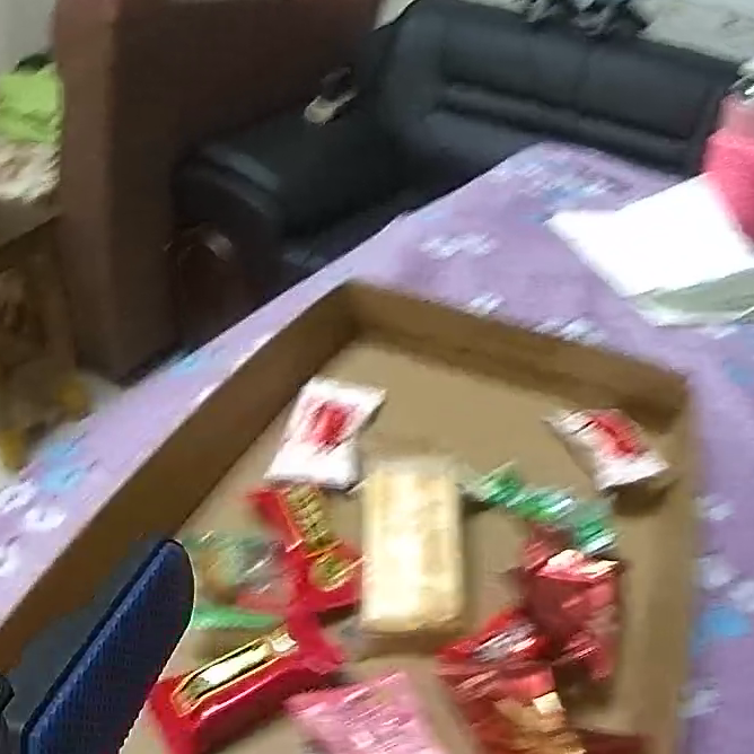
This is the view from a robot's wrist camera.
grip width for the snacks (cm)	3.9
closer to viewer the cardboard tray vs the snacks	snacks
